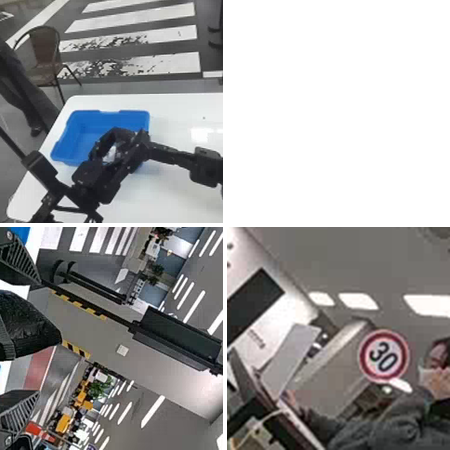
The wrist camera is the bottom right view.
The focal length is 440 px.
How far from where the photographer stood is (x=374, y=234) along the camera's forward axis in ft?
14.334

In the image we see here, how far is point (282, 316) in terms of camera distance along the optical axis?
6902 millimetres

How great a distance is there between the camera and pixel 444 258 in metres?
3.851

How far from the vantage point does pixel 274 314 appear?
6.871 m

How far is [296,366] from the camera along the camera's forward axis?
131.0 centimetres

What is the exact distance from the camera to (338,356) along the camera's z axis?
632.8cm

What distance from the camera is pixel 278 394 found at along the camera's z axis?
50.59 inches

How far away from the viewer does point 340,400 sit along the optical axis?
6.313 metres
